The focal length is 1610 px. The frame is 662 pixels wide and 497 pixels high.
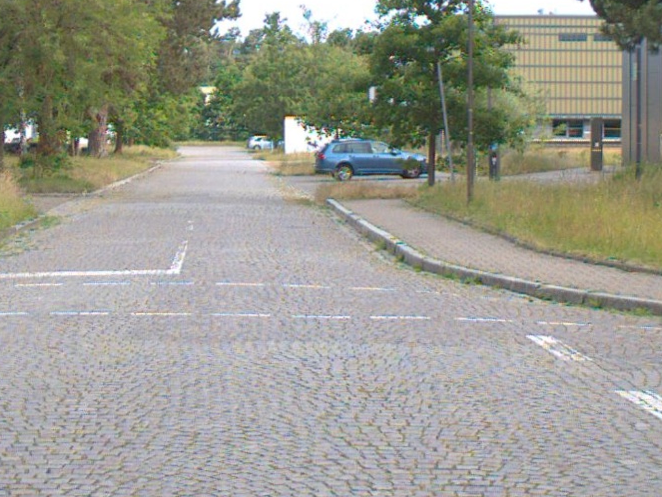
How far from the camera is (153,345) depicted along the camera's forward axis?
11620mm

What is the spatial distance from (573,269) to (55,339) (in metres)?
8.45

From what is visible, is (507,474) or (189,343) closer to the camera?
(507,474)

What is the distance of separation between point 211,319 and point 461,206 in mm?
16779

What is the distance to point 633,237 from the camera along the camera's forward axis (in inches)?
792

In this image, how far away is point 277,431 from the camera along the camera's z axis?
8.35m

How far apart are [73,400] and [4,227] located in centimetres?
1801

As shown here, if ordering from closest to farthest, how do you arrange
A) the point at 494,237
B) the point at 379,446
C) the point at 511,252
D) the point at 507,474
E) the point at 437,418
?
the point at 507,474 < the point at 379,446 < the point at 437,418 < the point at 511,252 < the point at 494,237

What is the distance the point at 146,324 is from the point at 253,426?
4.68 meters

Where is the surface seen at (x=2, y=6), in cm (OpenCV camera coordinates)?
(-877, -612, 4226)

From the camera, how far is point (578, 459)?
781 cm

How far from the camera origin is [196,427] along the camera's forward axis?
27.8ft

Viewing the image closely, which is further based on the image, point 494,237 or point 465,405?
point 494,237

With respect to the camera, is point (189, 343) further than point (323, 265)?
No

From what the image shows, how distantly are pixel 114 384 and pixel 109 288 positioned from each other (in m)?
6.28

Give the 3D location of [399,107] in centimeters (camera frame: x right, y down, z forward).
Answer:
(170, -333, 3996)

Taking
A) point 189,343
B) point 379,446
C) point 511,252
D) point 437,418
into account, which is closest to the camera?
point 379,446

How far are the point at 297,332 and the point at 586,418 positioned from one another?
4.14 meters

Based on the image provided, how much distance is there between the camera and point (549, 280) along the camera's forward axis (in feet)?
59.0

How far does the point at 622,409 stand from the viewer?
9.28m

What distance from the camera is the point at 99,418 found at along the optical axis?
864 centimetres

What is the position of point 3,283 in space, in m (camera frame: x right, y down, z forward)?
(-3.49, 0.36, 17.11)

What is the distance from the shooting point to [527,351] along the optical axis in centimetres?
1178
